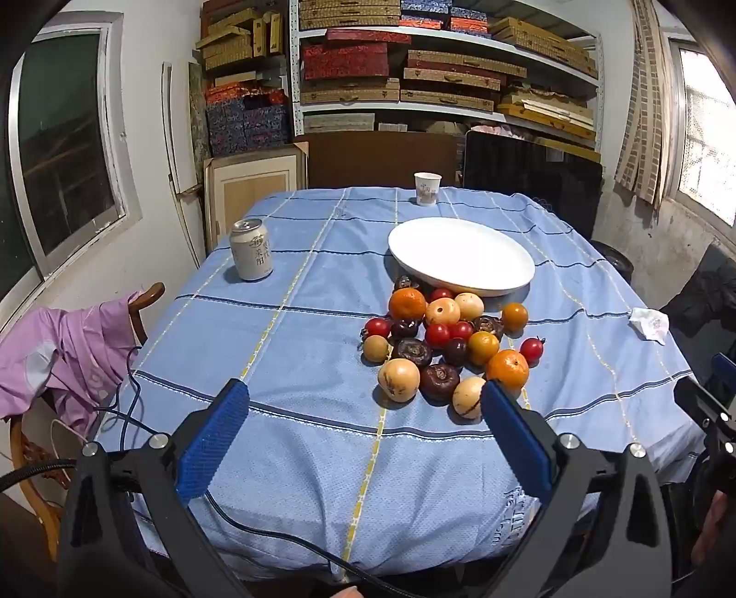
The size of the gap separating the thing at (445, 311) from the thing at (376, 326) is 2 inches.
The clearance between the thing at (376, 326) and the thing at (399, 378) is 2 inches.
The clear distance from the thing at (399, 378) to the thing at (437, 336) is 2 inches.
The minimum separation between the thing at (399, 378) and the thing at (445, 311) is 3 inches.
